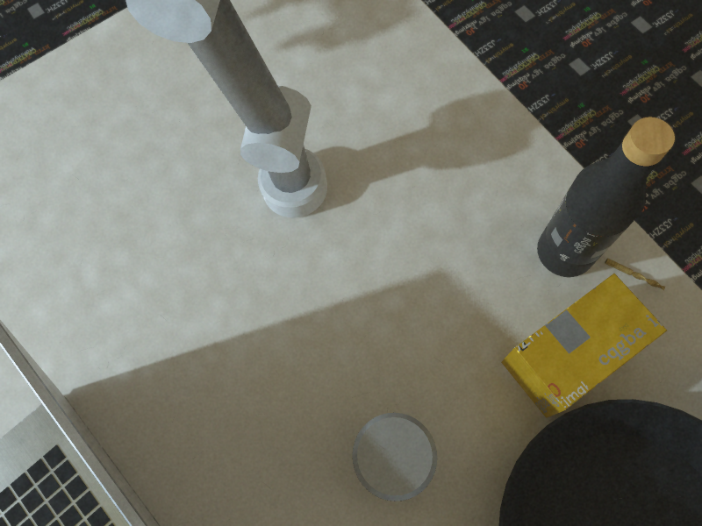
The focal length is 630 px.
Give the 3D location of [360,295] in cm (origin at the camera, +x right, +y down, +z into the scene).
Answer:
(1.0, 3.4, 65.8)

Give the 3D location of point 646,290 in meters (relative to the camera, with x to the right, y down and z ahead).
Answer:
(0.301, 0.028, 0.642)

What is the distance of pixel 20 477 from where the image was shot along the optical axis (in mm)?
605

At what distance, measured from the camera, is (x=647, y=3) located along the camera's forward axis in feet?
6.06

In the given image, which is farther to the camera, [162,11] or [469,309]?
[469,309]

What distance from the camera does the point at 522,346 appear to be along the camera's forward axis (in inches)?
22.00

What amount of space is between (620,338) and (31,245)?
616 millimetres

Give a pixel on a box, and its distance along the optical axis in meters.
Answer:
(583, 346), 0.556 meters

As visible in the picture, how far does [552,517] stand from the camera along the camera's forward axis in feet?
1.88

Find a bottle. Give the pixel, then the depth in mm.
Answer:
(604, 201), 506 mm

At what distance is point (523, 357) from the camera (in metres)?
0.56

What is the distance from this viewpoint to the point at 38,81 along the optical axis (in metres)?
0.77

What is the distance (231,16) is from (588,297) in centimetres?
38.4

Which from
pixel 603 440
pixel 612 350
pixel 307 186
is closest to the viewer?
pixel 612 350

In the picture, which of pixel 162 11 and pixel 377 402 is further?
pixel 377 402

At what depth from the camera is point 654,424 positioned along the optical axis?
22.71 inches

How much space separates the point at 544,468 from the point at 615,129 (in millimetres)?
1369

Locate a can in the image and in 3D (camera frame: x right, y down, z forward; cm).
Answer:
[394,457], at (3.4, 15.0, 48.7)

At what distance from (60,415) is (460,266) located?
0.41m

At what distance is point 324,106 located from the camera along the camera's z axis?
0.74 meters
